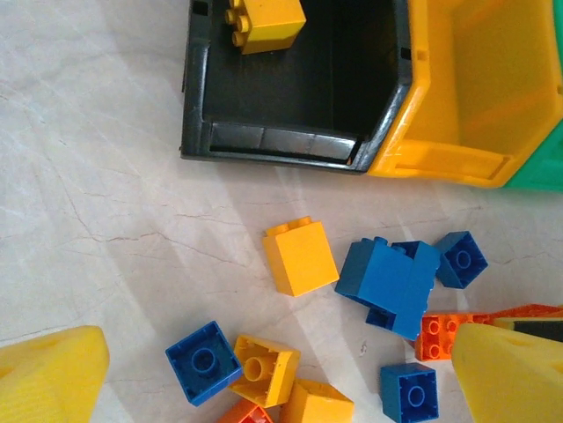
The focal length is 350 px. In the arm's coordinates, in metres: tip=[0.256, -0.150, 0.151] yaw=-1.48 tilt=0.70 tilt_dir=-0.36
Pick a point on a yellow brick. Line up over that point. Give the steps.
Yellow brick: at (264, 22)
Where the gripper would land: (205, 303)
Gap right in the image ≈ 0.027 m
Gap up in the image ≈ 0.172 m
Image right, in the arm's axes = (cos(yaw), sin(yaw)) = (cos(-1.48), sin(-1.48)) = (0.091, -0.996)
Image up, in the arm's axes = (-sin(yaw), cos(yaw)) = (0.996, 0.091)
Move = gap right × image right + gap up × image up = 0.027 × (0.091, -0.996) + 0.172 × (0.996, 0.091) = (0.174, -0.011) m
New position = tip + move = (0.256, -0.150) + (0.174, -0.011) = (0.430, -0.161) m
Distance to move = √(0.174² + (-0.011)²) = 0.174 m
Lined up before the move (within 0.02 m)? 0.174 ≥ 0.02, so no
